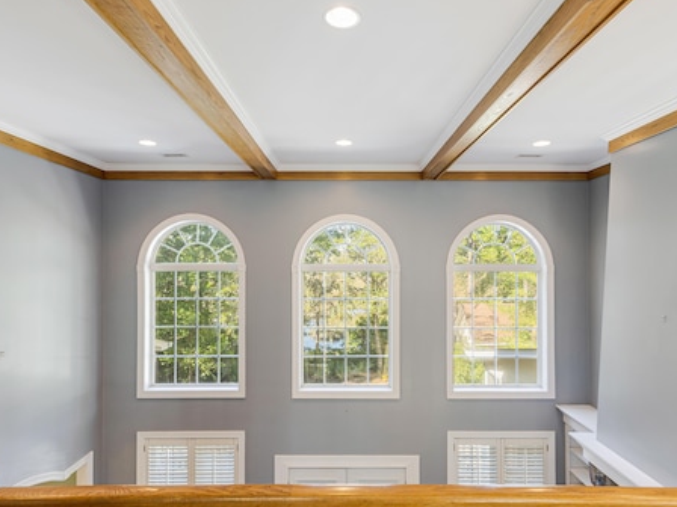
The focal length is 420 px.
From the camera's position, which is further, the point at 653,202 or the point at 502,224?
the point at 502,224

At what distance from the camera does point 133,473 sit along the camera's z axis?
412 cm

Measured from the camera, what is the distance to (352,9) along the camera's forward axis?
1682 millimetres

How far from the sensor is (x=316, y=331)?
173 inches

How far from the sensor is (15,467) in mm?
3118

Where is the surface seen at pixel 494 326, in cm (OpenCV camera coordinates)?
(164, 77, 433)

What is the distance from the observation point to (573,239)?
4.22 metres

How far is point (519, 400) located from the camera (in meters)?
4.13

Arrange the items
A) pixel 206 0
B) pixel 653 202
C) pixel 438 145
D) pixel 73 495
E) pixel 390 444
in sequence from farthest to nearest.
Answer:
pixel 390 444, pixel 438 145, pixel 653 202, pixel 206 0, pixel 73 495

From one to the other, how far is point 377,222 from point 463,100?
185 centimetres

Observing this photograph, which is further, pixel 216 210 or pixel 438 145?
pixel 216 210

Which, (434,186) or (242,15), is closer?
(242,15)

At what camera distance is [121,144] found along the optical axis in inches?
138

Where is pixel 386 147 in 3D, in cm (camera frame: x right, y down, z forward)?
(41, -90, 357)

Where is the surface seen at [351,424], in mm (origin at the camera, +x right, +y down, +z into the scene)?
(132, 1716, 4127)

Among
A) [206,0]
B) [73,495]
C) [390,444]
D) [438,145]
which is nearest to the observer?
[73,495]

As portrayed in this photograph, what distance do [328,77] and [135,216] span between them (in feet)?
9.50

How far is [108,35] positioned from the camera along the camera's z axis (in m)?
1.87

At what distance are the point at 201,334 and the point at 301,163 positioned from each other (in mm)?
2058

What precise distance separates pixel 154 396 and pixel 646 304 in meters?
4.31

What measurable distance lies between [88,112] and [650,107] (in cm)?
363

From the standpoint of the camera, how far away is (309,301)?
4406 mm

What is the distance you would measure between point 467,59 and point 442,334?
110 inches
